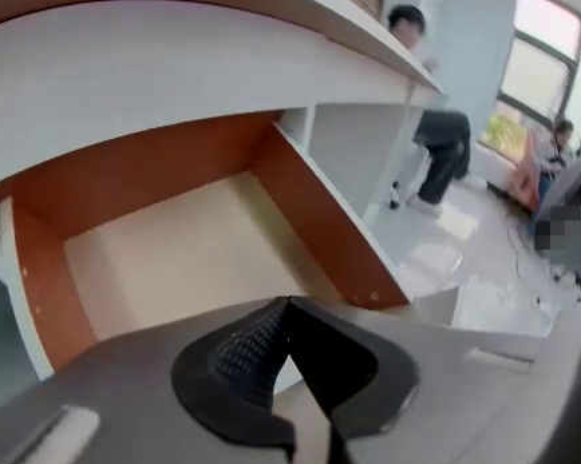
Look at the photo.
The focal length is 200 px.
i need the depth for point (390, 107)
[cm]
Estimated at 52.1 centimetres.
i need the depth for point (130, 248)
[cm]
Estimated at 19.0 centimetres.
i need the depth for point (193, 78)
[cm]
Estimated at 9.8 centimetres.
